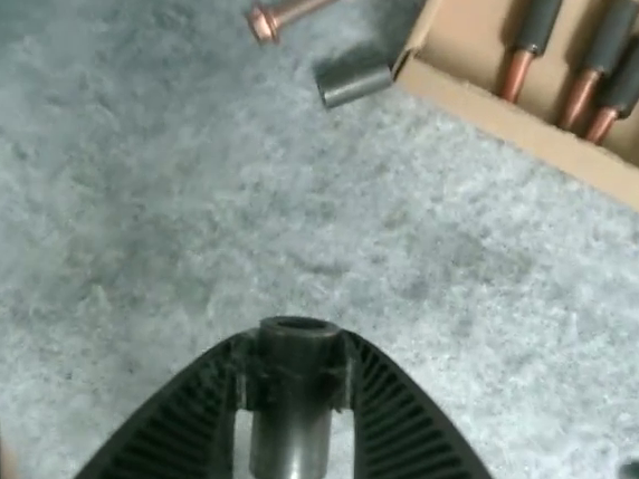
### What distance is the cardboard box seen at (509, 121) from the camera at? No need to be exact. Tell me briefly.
225 millimeters or so.

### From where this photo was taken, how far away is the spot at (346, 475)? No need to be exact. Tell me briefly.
261 millimeters, roughly.

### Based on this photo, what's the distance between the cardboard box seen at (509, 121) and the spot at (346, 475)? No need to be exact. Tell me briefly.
Around 192 millimeters.

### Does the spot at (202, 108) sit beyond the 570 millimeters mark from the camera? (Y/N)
N.

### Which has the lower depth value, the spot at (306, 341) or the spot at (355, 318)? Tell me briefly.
The spot at (306, 341) is in front.

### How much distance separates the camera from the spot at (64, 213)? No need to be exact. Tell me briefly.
About 257 millimeters from the camera.

